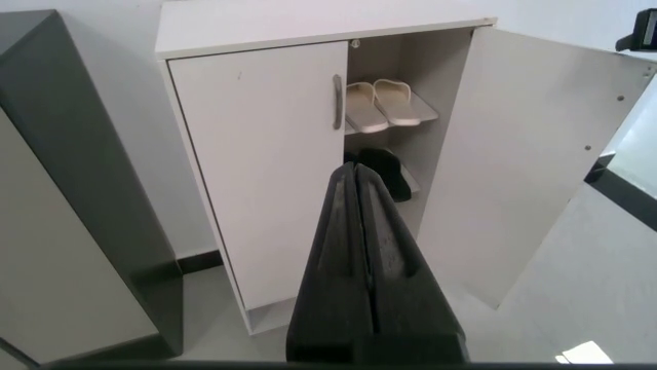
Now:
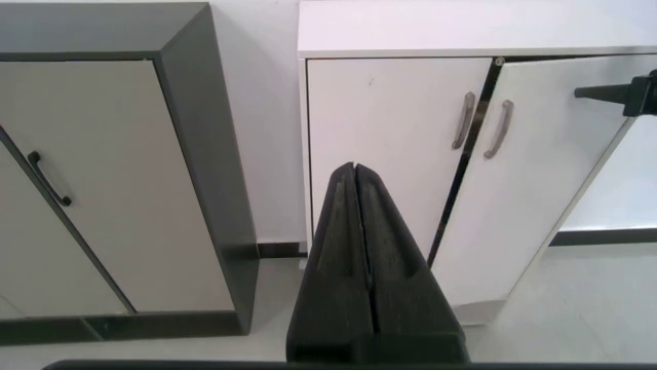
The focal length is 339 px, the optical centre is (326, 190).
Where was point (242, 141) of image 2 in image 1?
[137, 156]
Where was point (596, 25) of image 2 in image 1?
[436, 5]
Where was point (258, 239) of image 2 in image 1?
[176, 255]
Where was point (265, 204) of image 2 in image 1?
[177, 217]
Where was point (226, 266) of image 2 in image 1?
[135, 287]
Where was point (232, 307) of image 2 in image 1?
[155, 331]
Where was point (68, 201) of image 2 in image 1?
out of view
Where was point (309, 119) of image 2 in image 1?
[185, 120]
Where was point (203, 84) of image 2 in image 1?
[70, 99]
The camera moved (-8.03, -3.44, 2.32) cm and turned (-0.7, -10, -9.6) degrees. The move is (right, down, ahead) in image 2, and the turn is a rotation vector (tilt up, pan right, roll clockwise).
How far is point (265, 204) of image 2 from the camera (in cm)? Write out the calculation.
In image 1: (177, 217)
Lens distortion: small
With the camera's turn undone = (177, 217) rotated by (0.7, 10, 9.6) degrees = (241, 192)
Disparity in x = 241 − 265 = -24 px
Pixels from centre = 241 − 326 = -85 px
Depth = (focal length × move right − pixels from centre × move ahead) ÷ disparity = (339 × (-8.03) − (-85) × 2.32) ÷ (-24) = (-2722.17 − (-197.2)) ÷ (-24) = -2524.97 ÷ (-24) = 105.2 cm
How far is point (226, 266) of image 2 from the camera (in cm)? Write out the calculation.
In image 1: (135, 287)
Lens distortion: small
With the camera's turn undone = (135, 287) rotated by (0.7, 10, 9.6) degrees = (195, 249)
Disparity in x = 195 − 226 = -31 px
Pixels from centre = 195 − 326 = -131 px
Depth = (focal length × move right − pixels from centre × move ahead) ÷ disparity = (339 × (-8.03) − (-131) × 2.32) ÷ (-31) = (-2722.17 − (-303.92)) ÷ (-31) = -2418.25 ÷ (-31) = 78.0 cm
